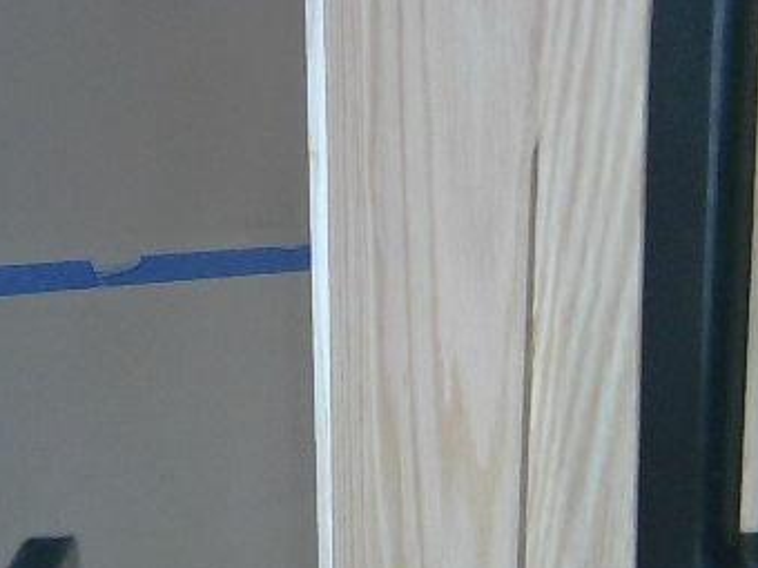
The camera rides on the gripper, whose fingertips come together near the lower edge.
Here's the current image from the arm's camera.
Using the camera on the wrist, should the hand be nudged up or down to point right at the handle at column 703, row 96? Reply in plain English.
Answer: Needs to go up.
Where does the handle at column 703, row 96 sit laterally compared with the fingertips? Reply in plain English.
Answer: Around 4 cm to the right.
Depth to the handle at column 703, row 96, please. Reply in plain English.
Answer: The camera is 13 cm from the handle at column 703, row 96.
